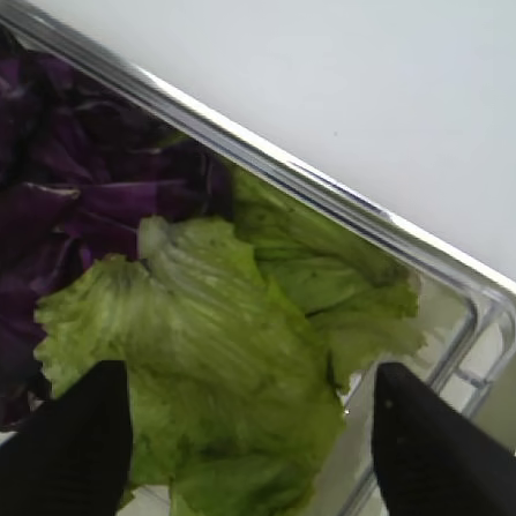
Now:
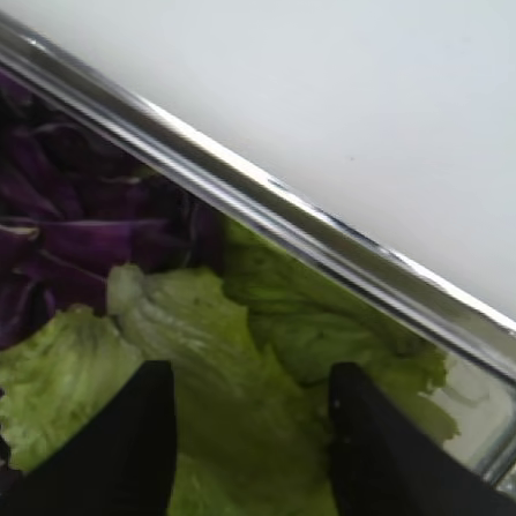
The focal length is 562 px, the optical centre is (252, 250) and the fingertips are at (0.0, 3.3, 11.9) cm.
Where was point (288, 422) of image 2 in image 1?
[289, 335]
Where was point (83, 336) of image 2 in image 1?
[118, 278]
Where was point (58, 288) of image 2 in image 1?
[94, 241]
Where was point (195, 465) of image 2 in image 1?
[210, 386]
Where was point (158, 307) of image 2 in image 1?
[181, 250]
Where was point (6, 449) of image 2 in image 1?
[46, 386]
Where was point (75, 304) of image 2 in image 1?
[109, 253]
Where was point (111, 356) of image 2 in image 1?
[142, 292]
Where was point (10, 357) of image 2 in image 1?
[55, 301]
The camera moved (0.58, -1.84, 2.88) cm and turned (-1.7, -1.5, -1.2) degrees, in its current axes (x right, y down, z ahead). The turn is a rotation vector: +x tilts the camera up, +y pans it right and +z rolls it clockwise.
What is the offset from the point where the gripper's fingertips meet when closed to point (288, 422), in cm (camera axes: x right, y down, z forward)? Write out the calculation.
In image 1: (289, 335)
Lens distortion: small
Corrected for the turn = (289, 335) rotated by (1.7, 1.5, 1.2) degrees = (302, 319)
Disparity in y = 319 - 422 = -103 px
Pixels from centre = 319 - 250 = 69 px
Depth = (focal length * move down - pixels from centre * move ahead) / disparity = (562 * (-1.84) - 69 * 2.88) / (-103) = (-1034.08 - 198.72) / (-103) = -1232.8 / (-103) = 12.0 cm
Right of the camera = (x - centre x) * depth / focal length = (288 - 252) * 12.0 / 562 = 0.8 cm
Down from the camera = (y - centre y) * depth / focal length = (422 - 250) * 12.0 / 562 = 3.7 cm
Offset = (right, down, depth) - fingertips = (0.8, 3.7, 12.0) - (0.0, 3.3, 11.9) = (0.8, 0.4, 0.1) cm
Between the fingers? yes
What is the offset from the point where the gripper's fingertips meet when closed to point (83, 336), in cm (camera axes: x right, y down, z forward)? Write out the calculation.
In image 1: (118, 278)
Lens distortion: small
Corrected for the turn = (118, 278) rotated by (1.7, 1.5, 1.2) degrees = (133, 259)
Disparity in y = 259 - 336 = -77 px
Pixels from centre = 259 - 250 = 9 px
Depth = (focal length * move down - pixels from centre * move ahead) / disparity = (562 * (-1.84) - 9 * 2.88) / (-77) = (-1034.08 - 25.92) / (-77) = -1060 / (-77) = 13.8 cm
Right of the camera = (x - centre x) * depth / focal length = (83 - 252) * 13.8 / 562 = -4.1 cm
Down from the camera = (y - centre y) * depth / focal length = (336 - 250) * 13.8 / 562 = 2.1 cm
Offset = (right, down, depth) - fingertips = (-4.1, 2.1, 13.8) - (0.0, 3.3, 11.9) = (-4.1, -1.2, 1.9) cm
Between the fingers? no
